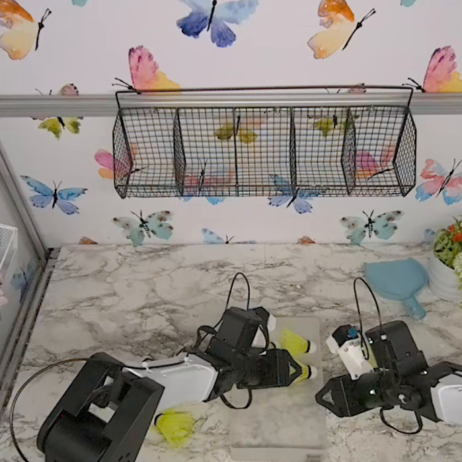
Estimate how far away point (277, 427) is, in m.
0.946
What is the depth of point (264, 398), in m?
0.986
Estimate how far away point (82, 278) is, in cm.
119.0
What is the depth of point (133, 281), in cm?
118.5
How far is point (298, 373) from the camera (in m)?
0.933
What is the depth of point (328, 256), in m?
1.239
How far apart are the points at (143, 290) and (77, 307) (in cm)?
15.3
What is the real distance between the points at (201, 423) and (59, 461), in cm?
43.6
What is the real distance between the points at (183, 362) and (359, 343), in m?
0.315
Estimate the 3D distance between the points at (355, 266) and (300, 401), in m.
0.392
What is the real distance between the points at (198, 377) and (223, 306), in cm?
46.4
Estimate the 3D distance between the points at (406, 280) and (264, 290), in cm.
33.5
